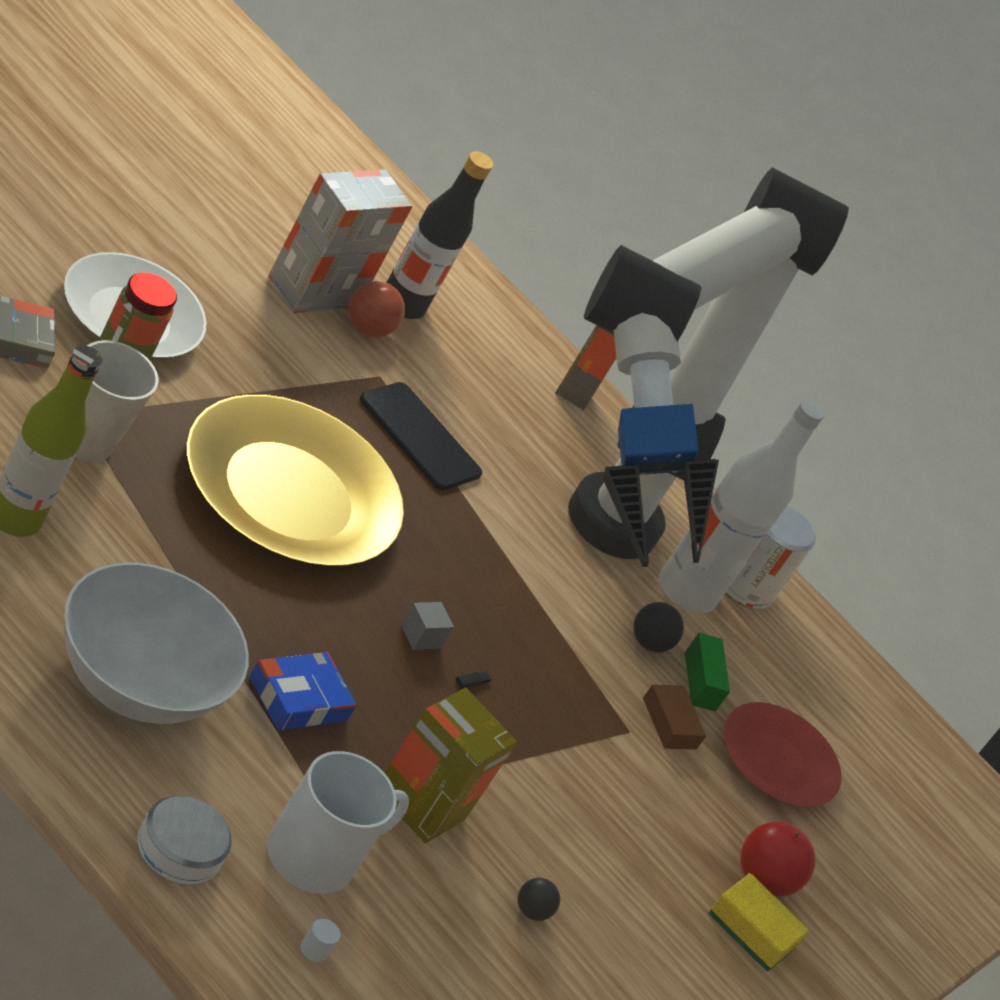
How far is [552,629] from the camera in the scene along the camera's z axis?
3.166 m

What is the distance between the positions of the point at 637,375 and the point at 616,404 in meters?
0.577

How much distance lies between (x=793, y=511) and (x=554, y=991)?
764 mm

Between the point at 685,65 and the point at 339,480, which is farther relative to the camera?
the point at 685,65

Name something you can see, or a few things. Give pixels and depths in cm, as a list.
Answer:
- ball (376,309): 334.8 cm
- cup (115,398): 295.7 cm

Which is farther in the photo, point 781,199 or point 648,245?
point 648,245

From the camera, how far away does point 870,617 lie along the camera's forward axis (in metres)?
4.810

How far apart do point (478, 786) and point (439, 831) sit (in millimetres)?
64

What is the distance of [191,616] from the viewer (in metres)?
2.879

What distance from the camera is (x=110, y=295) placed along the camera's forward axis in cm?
323.6

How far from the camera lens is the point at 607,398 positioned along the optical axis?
351.4 cm

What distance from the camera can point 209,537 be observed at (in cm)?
303.2

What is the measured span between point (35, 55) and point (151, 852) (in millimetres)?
1232

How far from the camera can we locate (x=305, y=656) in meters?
2.927

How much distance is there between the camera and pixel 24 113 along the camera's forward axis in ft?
11.190

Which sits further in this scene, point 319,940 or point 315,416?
point 315,416

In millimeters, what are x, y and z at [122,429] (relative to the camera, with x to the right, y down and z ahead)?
(-397, -74, 3006)

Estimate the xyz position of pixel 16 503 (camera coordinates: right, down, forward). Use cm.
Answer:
(-48.8, 0.4, 288.2)
